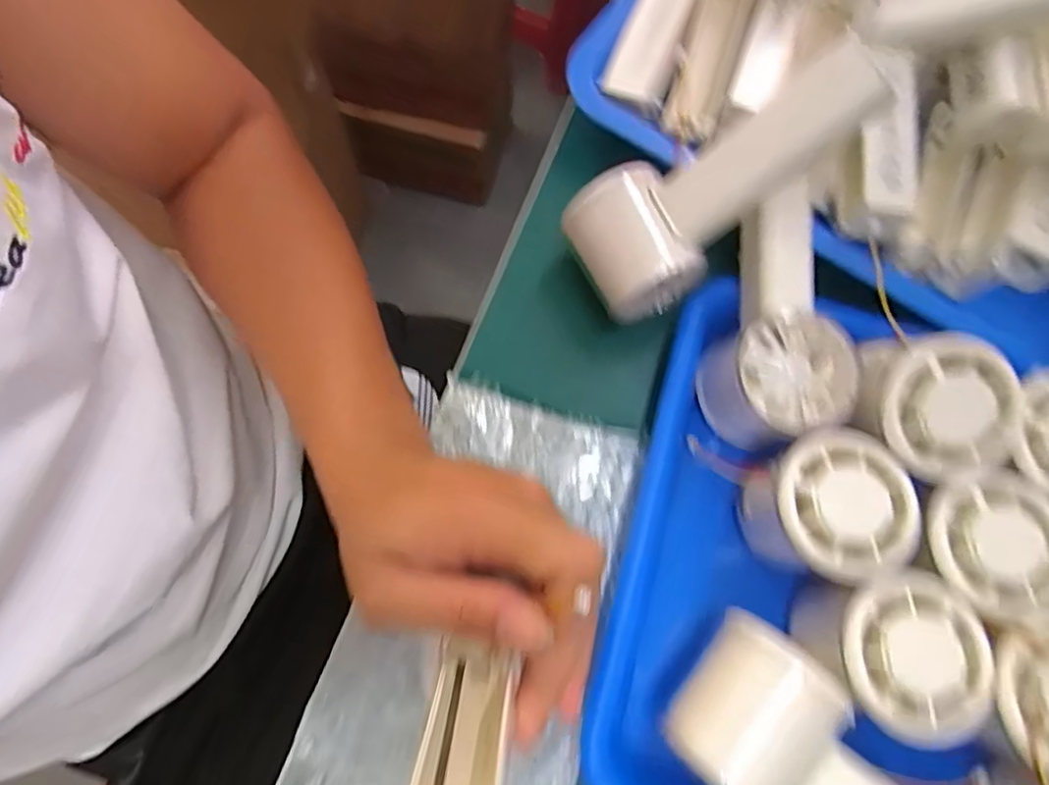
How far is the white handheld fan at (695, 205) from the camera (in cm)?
28.8
